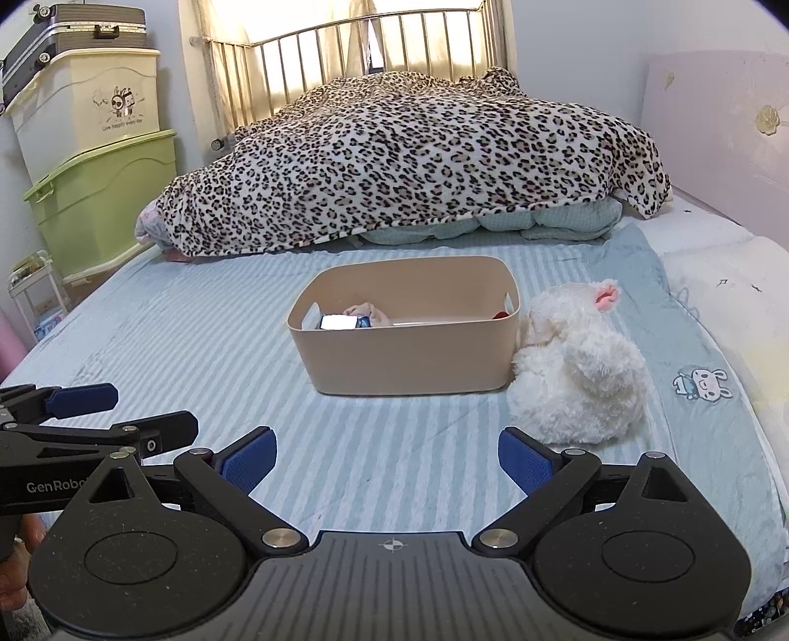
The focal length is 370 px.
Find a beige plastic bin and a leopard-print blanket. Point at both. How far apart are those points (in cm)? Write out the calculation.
Beige plastic bin: at (405, 355), depth ≈ 43.3 cm
Leopard-print blanket: at (410, 158), depth ≈ 76.8 cm
Gap in the image plane ≈ 44.1 cm
Depth gap = 76.8 − 43.3 = 33.5 cm
Total distance = √(gap in the image plane² + depth gap²) = √(44.1² + 33.5²) = 55.4 cm
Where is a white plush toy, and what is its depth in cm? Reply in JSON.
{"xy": [577, 370], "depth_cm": 33.3}
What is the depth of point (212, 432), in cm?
45.4
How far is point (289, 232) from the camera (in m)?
0.905
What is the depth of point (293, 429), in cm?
44.9
